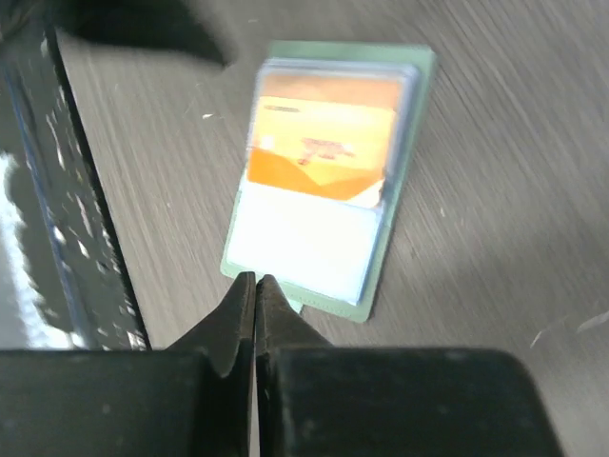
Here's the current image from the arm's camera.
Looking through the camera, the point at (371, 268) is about 24.0 cm away.
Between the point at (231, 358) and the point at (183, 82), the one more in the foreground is the point at (231, 358).
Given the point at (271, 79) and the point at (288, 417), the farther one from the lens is the point at (271, 79).
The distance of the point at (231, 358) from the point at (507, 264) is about 19.6 cm.
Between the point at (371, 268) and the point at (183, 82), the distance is 19.3 cm.
